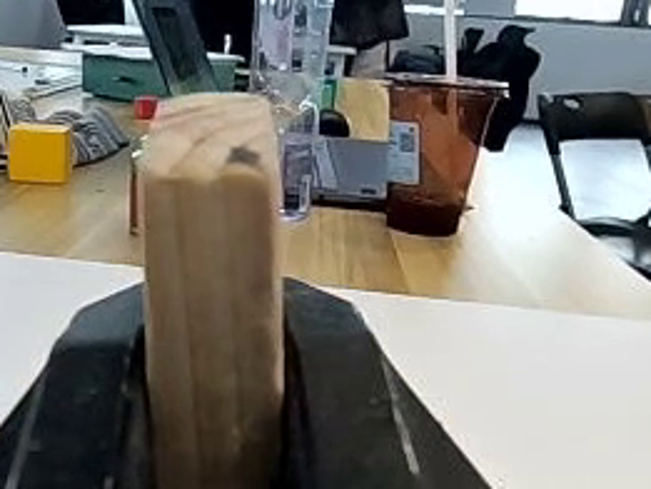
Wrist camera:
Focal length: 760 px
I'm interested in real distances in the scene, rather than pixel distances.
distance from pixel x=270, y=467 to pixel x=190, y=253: 0.02 metres
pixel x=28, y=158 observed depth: 0.58 metres
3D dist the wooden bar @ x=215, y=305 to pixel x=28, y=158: 0.57 metres
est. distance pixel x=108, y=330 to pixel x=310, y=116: 0.55 metres
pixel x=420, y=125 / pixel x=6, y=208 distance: 0.31 metres
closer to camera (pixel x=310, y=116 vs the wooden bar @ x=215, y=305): the wooden bar @ x=215, y=305
